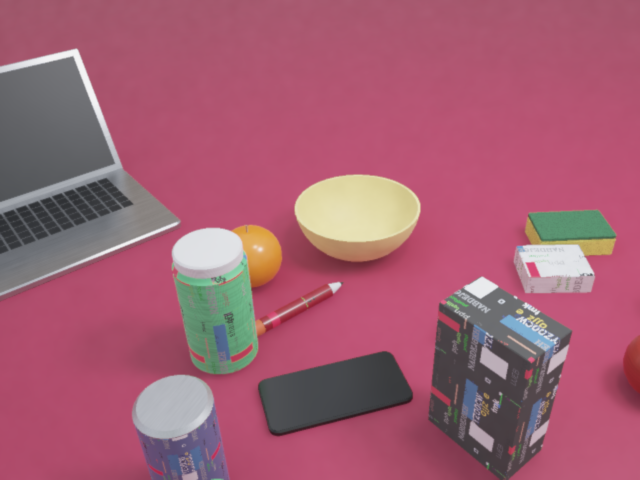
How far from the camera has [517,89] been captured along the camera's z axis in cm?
134.0

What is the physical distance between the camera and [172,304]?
80.5 centimetres

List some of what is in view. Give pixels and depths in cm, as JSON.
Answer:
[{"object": "jar", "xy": [215, 300], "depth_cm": 63.6}, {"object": "can", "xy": [180, 430], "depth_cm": 49.4}]

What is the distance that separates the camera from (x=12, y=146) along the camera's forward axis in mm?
996

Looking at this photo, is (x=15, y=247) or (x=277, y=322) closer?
(x=277, y=322)

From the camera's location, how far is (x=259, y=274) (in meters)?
0.79

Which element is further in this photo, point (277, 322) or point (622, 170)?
point (622, 170)

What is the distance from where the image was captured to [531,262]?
0.80 metres

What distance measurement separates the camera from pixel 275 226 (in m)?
0.94

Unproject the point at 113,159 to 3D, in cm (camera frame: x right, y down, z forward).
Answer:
(-35.4, -13.8, 108.1)

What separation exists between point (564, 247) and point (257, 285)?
1.327 ft

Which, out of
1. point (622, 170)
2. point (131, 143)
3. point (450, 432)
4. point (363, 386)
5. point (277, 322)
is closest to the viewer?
point (450, 432)

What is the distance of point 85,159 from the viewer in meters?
1.06

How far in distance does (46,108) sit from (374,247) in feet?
1.97

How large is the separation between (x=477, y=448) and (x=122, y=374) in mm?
390

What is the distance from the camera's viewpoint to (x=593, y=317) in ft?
2.48

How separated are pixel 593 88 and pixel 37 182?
110.3 centimetres

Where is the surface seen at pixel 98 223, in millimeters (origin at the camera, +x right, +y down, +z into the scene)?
(-332, -25, 946)
